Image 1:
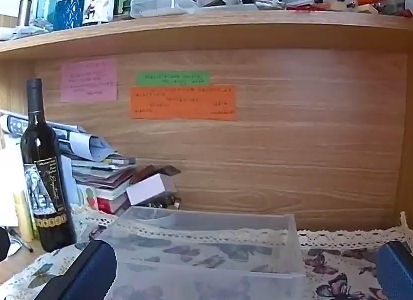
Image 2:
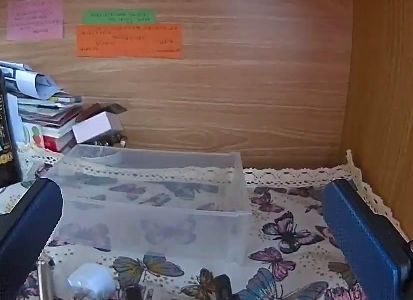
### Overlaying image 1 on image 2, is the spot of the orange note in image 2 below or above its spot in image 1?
above

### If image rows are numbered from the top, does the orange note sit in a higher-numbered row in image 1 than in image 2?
yes

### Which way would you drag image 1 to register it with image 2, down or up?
up

